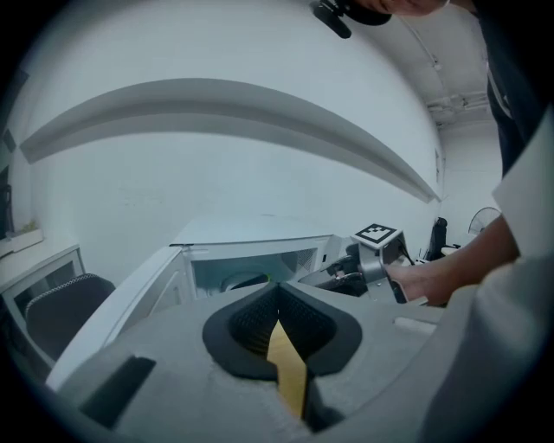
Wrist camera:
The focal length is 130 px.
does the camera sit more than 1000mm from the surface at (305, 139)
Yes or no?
no

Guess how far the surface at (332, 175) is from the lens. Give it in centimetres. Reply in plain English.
The surface at (332, 175) is at a depth of 70.5cm.

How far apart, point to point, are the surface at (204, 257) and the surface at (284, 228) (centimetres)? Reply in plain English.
The surface at (204, 257) and the surface at (284, 228) are 21.1cm apart.

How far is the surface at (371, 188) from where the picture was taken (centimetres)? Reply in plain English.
The estimated depth of the surface at (371, 188) from the camera is 83.5cm.

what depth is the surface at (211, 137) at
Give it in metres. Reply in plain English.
The range from the camera to the surface at (211, 137) is 0.483m.

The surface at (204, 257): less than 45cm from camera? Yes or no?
yes

